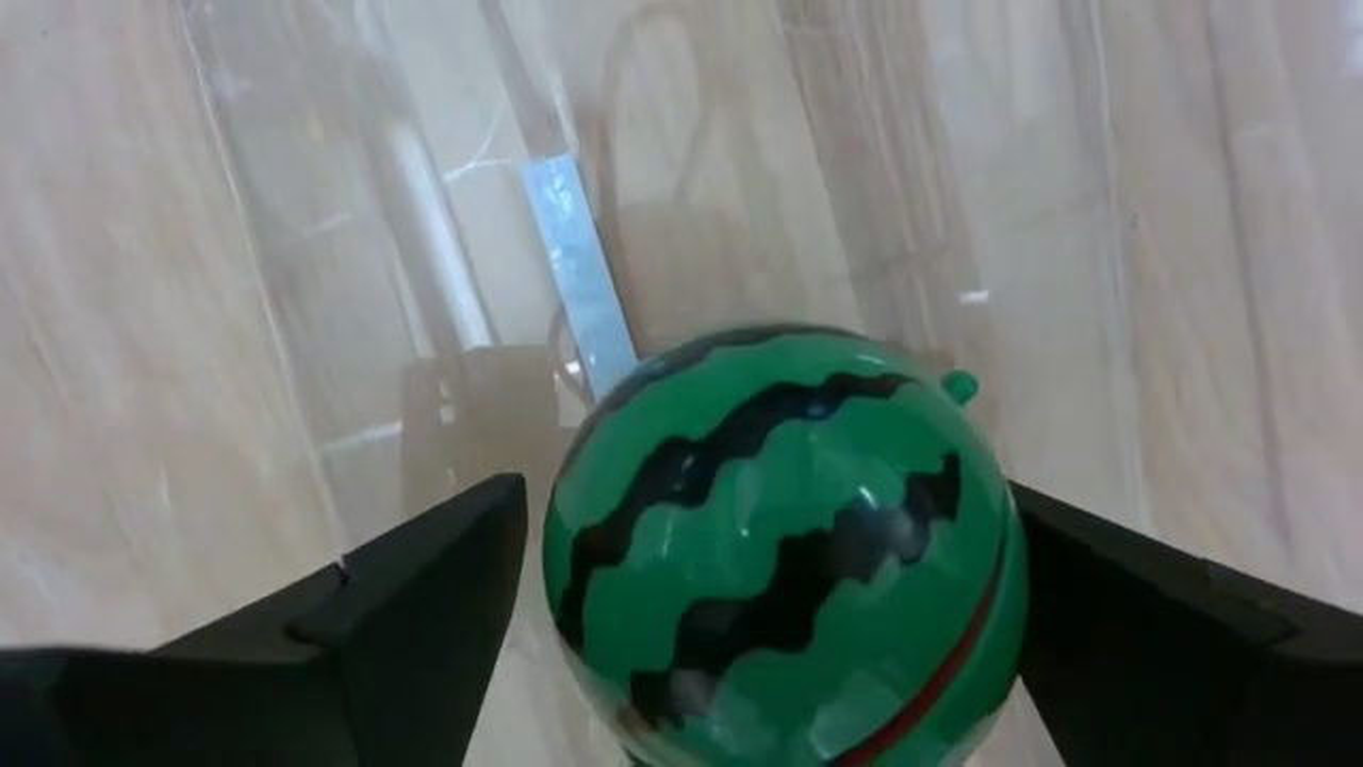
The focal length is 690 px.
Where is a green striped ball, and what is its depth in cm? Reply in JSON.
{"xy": [778, 563], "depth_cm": 6.9}
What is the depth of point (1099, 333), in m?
0.125
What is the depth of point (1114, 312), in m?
0.125
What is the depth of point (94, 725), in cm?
3.7
